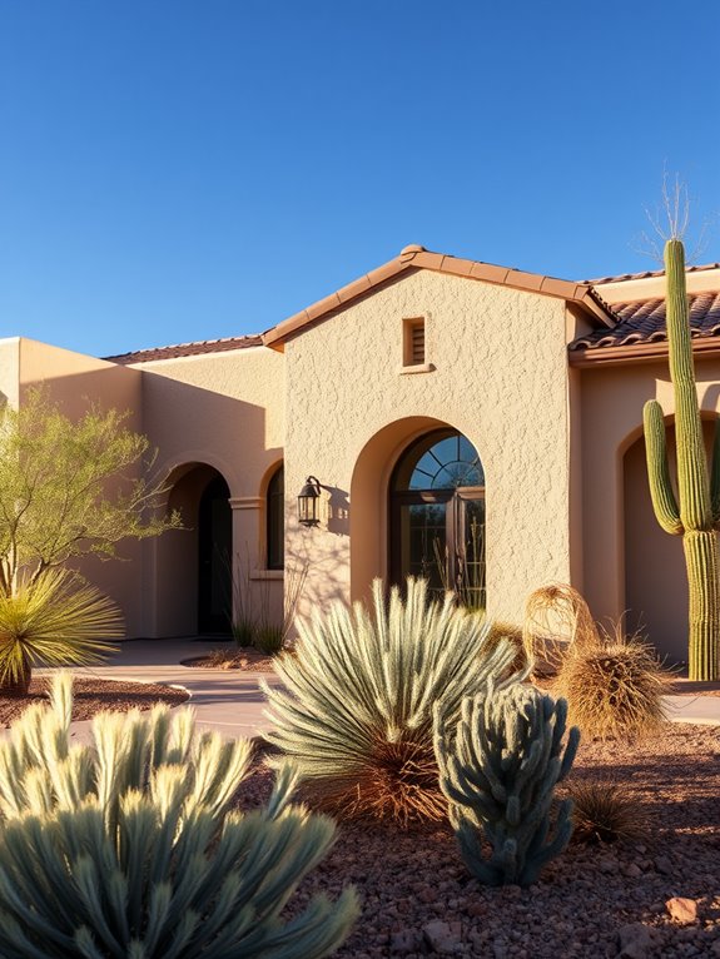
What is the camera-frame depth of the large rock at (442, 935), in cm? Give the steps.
Edges: (424, 936), (461, 936)
Physical size across the line of sight ≈ 13.1 cm
Size in pixels = 461 - 424 = 37 px
Focal length ≈ 1000 px
Distance = focal length * physical size / size in pixels = 1000 * 13.1 / 37 = 354.1 cm
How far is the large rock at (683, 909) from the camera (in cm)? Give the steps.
Edges: (666, 910), (698, 910)
Physical size across the line of sight ≈ 12.0 cm
Size in pixels = 698 - 666 = 32 px
Distance = focal length * physical size / size in pixels = 1000 * 12.0 / 32 = 375.0 cm
